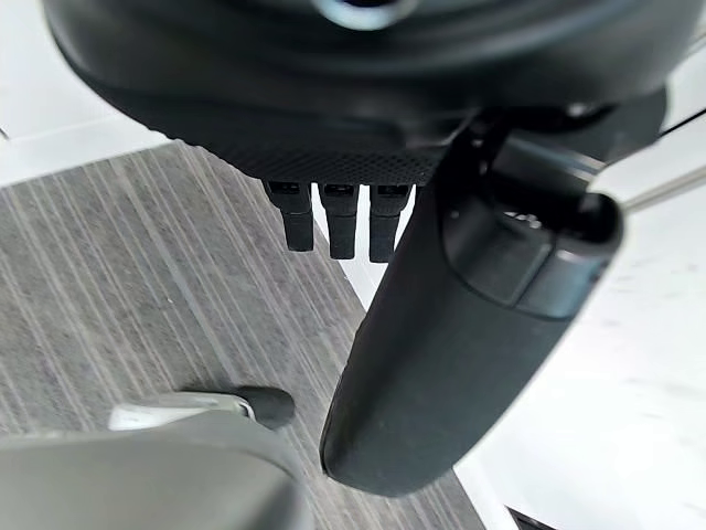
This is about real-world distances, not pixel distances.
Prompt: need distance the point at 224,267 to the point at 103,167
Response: 0.264 metres

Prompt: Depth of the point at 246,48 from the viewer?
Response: 0.041 metres

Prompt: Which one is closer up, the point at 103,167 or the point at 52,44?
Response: the point at 52,44

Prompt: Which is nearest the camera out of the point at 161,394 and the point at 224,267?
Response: the point at 161,394

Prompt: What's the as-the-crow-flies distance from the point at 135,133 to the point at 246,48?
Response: 0.674 metres

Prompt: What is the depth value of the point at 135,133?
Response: 0.556 metres

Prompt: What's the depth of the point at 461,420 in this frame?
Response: 0.062 metres

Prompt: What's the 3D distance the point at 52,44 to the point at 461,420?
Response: 0.564 metres

